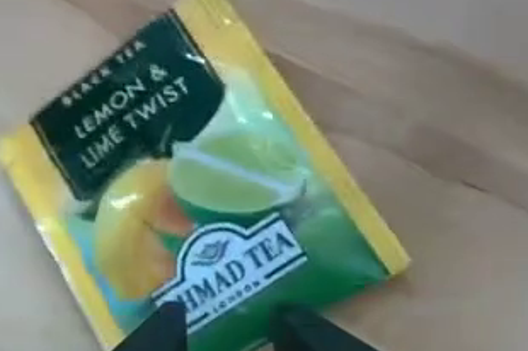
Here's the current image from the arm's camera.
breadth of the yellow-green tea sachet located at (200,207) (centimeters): 6.7
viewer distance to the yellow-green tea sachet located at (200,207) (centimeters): 12.4
